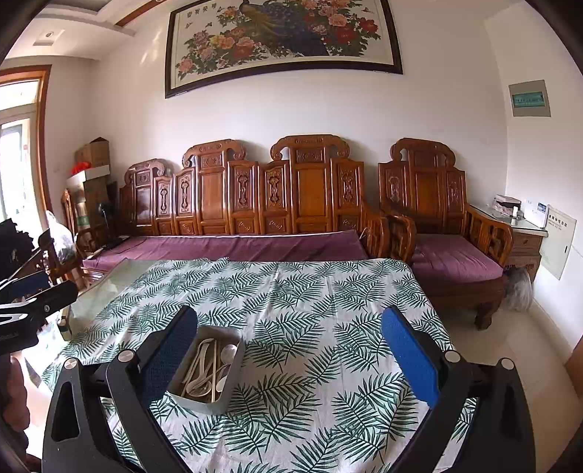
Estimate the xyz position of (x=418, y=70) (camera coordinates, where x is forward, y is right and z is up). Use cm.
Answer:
(113.2, 91.9, 122.0)

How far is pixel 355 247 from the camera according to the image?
1236mm

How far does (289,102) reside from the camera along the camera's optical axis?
136.6 centimetres

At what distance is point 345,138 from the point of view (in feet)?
4.606

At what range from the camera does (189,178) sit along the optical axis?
1.580 m

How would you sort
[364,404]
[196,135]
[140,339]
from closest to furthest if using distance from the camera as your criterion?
[364,404] → [140,339] → [196,135]

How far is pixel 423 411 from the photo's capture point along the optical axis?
0.922 feet

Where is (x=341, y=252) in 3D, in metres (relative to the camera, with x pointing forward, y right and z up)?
(1.184, 0.267, -0.086)

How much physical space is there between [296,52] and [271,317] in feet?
5.363

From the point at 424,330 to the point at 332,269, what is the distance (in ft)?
1.350

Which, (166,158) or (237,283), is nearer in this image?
(237,283)

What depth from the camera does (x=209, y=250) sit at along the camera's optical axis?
4.313 feet

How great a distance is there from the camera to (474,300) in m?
0.882

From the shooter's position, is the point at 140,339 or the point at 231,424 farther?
the point at 140,339

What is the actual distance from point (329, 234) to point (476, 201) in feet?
4.146

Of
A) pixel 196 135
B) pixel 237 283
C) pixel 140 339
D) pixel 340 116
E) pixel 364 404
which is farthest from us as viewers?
pixel 196 135

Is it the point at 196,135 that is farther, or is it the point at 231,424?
the point at 196,135

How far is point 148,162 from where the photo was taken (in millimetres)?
1593

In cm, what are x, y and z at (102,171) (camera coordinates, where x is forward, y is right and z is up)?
(151.1, -175.9, 63.3)

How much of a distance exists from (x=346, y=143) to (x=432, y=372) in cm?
150.2

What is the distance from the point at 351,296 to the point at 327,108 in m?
1.254

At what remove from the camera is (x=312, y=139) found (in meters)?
1.404

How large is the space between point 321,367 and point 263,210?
1.221 meters
